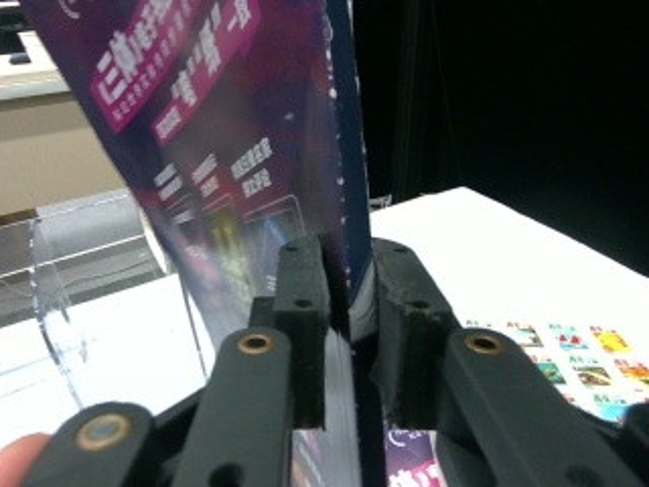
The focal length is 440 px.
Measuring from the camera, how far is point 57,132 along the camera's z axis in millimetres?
1332

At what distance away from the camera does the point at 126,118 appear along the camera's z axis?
0.603ft

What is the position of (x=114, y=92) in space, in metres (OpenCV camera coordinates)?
(-0.087, -0.063, 0.179)

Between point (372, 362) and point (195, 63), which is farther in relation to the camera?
point (195, 63)

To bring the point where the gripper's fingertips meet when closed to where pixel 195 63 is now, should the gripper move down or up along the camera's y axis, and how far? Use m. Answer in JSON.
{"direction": "up", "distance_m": 0.057}

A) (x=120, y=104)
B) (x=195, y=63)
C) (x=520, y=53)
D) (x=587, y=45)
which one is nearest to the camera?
(x=195, y=63)

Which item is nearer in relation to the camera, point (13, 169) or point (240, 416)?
point (240, 416)

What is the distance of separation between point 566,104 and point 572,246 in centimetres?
75.2

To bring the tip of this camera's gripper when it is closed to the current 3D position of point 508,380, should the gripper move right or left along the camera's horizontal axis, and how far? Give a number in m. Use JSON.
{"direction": "right", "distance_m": 0.021}

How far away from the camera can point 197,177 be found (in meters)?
0.169

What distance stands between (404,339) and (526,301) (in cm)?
39.2

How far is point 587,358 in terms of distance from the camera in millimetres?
334

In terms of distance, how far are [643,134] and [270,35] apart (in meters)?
1.117

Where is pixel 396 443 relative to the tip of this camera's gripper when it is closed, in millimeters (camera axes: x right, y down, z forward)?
(42, 124, 176)

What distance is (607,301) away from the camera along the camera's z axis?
0.422 metres

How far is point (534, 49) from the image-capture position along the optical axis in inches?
44.63

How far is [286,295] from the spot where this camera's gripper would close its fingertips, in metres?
0.036

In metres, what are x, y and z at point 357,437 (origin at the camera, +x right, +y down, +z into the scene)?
(0.007, 0.042, 0.095)

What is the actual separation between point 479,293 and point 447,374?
0.392 metres

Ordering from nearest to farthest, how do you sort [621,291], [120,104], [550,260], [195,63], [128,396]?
[195,63] → [120,104] → [128,396] → [621,291] → [550,260]

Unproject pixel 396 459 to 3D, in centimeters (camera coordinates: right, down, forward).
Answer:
(4.5, 13.7, 28.0)

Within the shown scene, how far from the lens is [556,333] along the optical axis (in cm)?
35.6

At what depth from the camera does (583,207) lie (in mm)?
1125

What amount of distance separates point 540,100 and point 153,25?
1.238 metres

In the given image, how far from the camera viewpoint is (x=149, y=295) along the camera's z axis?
1.452ft

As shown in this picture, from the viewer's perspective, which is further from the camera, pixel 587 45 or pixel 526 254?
pixel 587 45
